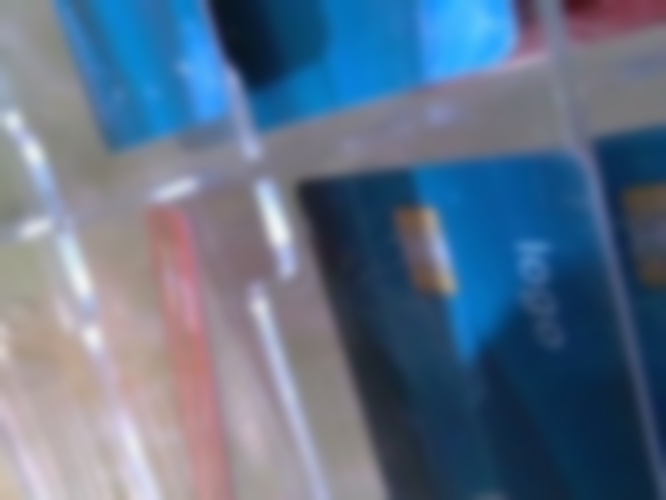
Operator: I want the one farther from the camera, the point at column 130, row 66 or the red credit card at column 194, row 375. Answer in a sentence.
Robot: I'd go with the red credit card at column 194, row 375.
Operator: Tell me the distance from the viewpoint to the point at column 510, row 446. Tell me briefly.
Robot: Roughly 9.4 centimetres from the viewpoint.
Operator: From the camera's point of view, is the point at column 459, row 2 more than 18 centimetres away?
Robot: Nope.
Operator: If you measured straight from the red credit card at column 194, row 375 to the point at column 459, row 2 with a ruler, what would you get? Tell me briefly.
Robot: roughly 10.8 centimetres
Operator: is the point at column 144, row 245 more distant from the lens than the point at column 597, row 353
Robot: Yep.
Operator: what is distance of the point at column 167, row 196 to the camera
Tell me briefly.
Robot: Around 15.2 centimetres.
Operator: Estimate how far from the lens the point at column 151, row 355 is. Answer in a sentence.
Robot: Its depth is about 15.8 centimetres.
